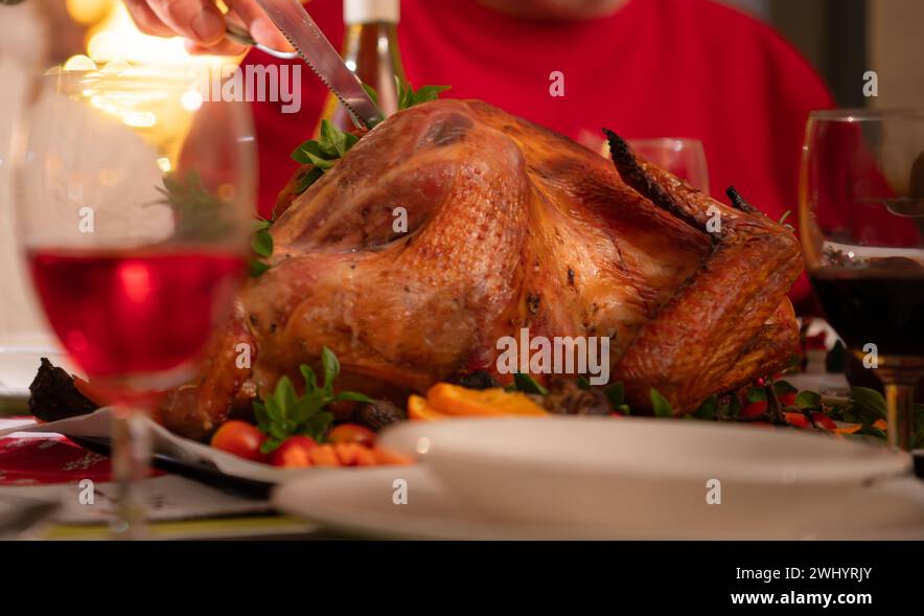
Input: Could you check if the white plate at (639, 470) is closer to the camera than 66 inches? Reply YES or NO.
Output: YES.
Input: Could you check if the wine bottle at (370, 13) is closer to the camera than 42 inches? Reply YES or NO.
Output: NO.
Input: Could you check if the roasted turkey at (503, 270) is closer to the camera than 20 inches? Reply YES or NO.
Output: NO.
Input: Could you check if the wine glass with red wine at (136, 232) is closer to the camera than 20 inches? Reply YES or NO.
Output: NO.
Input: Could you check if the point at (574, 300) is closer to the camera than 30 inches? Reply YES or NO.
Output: NO.
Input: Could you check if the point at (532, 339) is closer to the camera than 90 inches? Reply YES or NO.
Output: YES.
